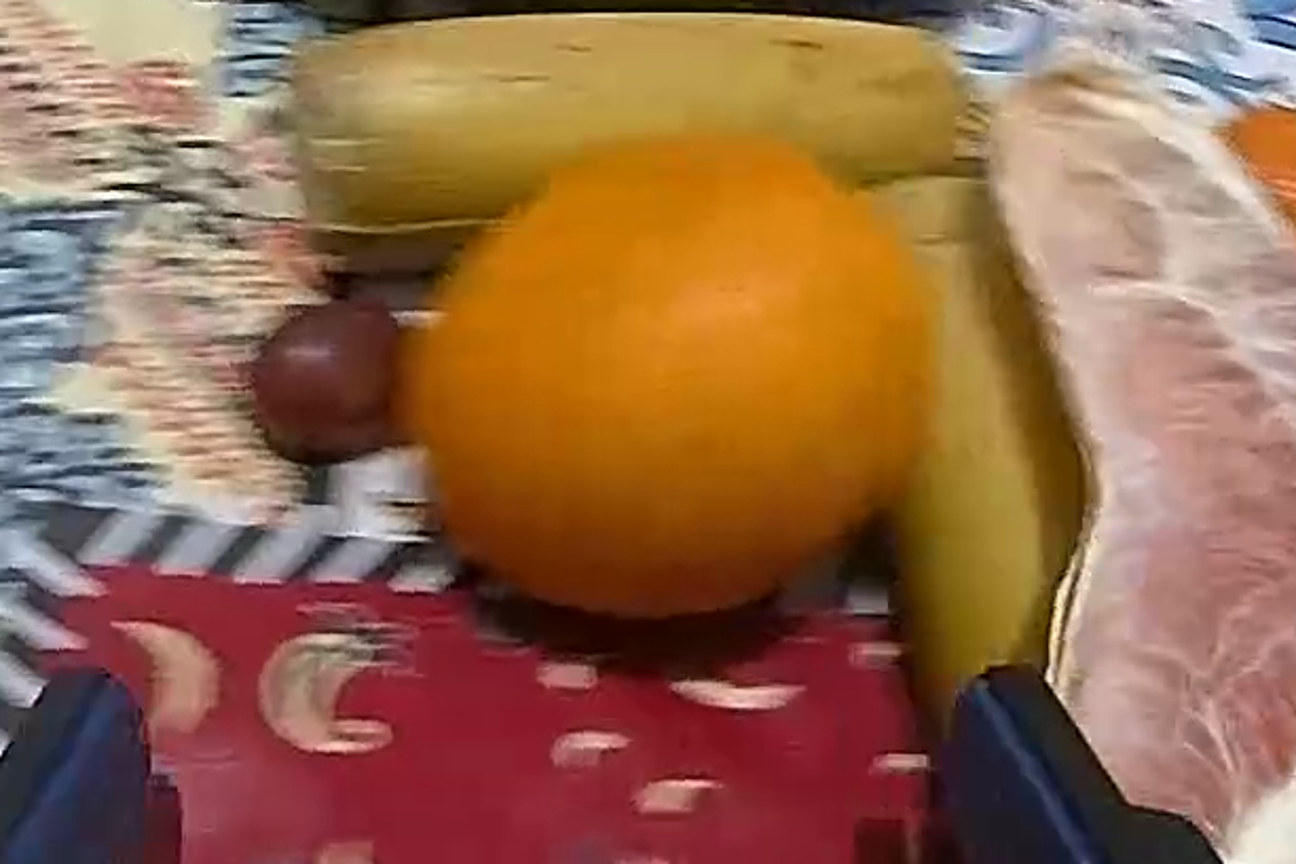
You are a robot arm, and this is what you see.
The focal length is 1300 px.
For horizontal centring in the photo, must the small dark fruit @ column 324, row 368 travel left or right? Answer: right
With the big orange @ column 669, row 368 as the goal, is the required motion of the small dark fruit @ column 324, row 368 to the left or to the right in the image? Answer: right
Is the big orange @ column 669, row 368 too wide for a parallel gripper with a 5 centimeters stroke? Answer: yep
